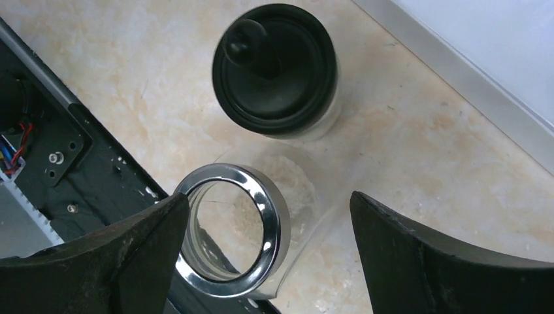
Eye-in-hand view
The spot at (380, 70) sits 9 inches from the camera.
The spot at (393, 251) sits 4 inches from the camera.
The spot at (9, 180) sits 12 inches from the camera.
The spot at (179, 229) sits 5 inches from the camera.
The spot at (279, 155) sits 10 inches from the camera.
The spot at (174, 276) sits 11 inches from the camera.
